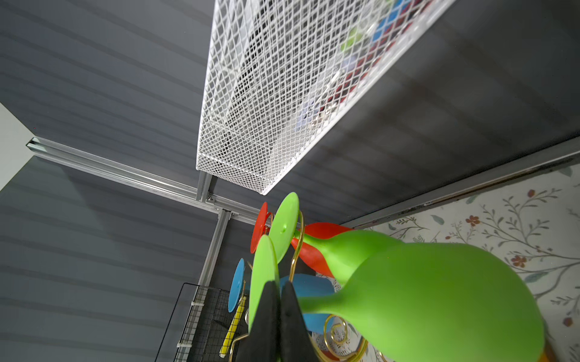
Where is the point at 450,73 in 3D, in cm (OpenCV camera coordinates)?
(21.1, -11.9, 24.9)

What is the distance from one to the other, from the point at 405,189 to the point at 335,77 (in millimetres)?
410

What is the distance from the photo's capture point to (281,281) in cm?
34.9

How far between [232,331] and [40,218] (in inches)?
22.58

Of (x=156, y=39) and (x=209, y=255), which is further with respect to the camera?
(x=209, y=255)

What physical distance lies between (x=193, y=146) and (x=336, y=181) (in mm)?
354

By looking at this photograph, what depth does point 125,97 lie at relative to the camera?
38.1 centimetres

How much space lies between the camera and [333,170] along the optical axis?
46.3cm

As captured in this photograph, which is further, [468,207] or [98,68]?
[468,207]

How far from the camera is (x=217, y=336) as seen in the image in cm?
56.2

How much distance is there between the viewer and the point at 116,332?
509 millimetres

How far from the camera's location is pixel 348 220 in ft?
2.281

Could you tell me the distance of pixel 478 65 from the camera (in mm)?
236

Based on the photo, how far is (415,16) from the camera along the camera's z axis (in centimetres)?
10.6

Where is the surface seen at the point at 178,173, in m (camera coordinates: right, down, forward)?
(-0.306, -0.007, 0.620)

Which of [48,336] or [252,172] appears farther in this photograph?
[48,336]

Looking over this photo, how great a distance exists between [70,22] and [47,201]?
515 mm
